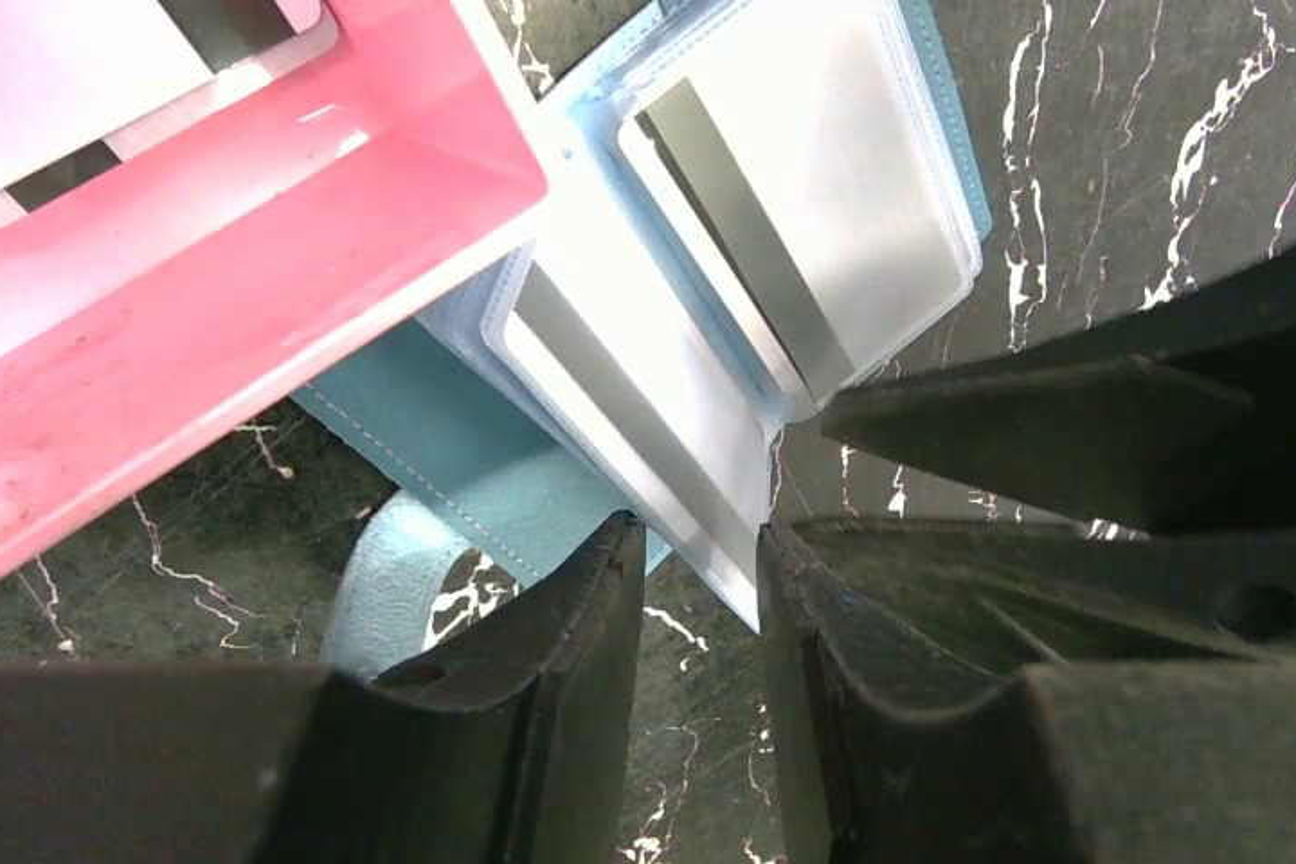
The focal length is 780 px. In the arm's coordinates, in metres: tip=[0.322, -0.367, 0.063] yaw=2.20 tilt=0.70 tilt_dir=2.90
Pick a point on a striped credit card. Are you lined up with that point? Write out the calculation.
Striped credit card: pixel (96, 76)
Where the gripper would land if it went straight down: (686, 523)
Error right in the picture ≈ -0.074 m
Error up in the picture ≈ 0.080 m
Picture right, in the arm's axes = (cos(yaw), sin(yaw)) = (cos(2.20), sin(2.20)) = (-0.589, 0.808)
Picture up, in the arm's axes = (-sin(yaw), cos(yaw)) = (-0.808, -0.589)
Move = error right · picture right + error up · picture up = -0.074 · (-0.589, 0.808) + 0.080 · (-0.808, -0.589) = (-0.021, -0.107) m
New position = tip + move = (0.322, -0.367) + (-0.021, -0.107) = (0.301, -0.474) m
Distance to move = √((-0.021)² + (-0.107)²) = 0.109 m
Lined up (within 0.02 m)? 0.109 ≥ 0.02, so no
